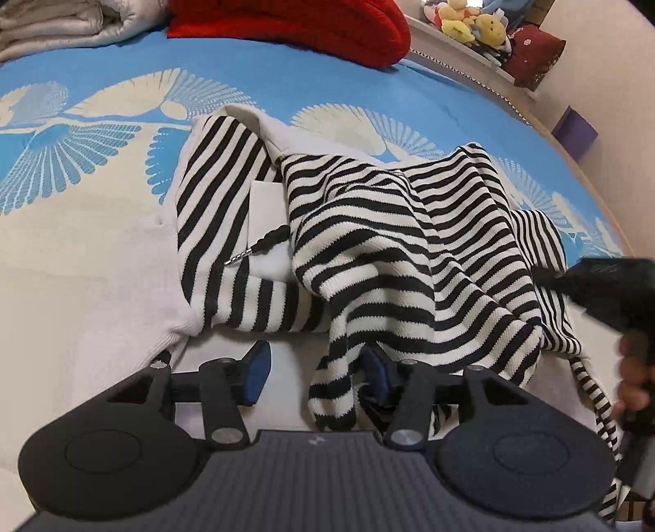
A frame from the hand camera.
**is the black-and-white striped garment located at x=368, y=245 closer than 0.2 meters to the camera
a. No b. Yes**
b.

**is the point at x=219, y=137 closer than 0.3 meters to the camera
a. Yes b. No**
a.

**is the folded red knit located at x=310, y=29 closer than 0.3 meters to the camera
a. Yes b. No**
b.

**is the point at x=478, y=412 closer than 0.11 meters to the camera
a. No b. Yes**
b.

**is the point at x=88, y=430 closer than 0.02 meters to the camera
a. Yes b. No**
b.

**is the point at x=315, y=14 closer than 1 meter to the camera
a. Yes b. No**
a.

